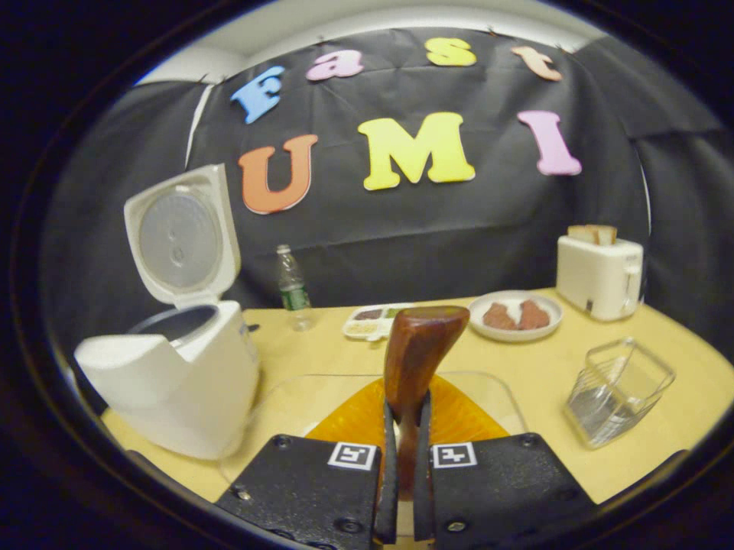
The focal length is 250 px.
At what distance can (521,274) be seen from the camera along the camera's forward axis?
0.69m

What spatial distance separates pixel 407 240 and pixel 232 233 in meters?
0.52

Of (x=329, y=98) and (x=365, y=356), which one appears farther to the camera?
(x=329, y=98)

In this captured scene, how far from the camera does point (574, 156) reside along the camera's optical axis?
532 millimetres

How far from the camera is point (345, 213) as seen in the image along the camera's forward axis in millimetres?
750

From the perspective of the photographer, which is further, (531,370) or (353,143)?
(353,143)

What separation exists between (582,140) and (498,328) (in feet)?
2.86

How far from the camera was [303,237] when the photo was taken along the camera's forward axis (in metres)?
0.78

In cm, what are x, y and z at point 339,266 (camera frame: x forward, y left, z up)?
(79.0, 8.9, 3.2)

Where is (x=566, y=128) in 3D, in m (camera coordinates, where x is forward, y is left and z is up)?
(0.506, -0.693, 0.630)

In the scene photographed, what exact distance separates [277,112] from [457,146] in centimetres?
68.6

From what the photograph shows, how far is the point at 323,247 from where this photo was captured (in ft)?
2.56

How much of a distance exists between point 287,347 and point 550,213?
884mm

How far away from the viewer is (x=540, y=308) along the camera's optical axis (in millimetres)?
435

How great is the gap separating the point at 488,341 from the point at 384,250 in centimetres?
46.3

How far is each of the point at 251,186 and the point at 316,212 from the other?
0.30 m

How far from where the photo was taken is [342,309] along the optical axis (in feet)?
2.31

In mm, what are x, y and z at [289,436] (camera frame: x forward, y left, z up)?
(67, 31, -65)

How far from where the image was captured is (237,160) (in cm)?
75.9

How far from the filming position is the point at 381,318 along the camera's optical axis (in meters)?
0.59

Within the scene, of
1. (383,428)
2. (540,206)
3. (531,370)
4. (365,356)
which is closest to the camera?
(383,428)

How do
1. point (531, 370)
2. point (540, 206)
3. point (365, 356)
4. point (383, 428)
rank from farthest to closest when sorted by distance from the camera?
point (540, 206), point (365, 356), point (531, 370), point (383, 428)
